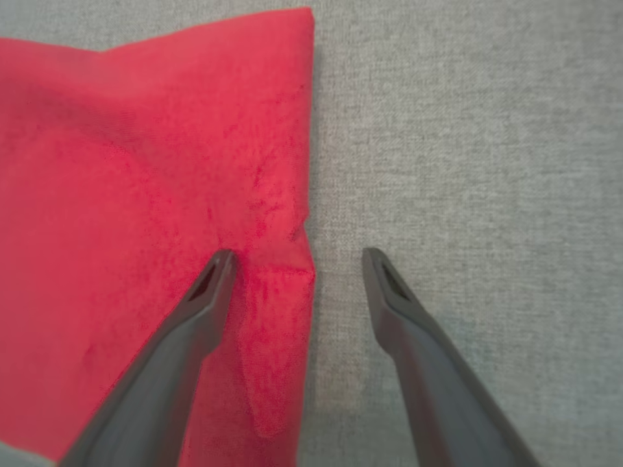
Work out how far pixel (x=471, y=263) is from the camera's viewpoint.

Approx. 104 millimeters.

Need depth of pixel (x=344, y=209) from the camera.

Approx. 112 millimeters.

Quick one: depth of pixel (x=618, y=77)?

Approx. 104 millimeters.

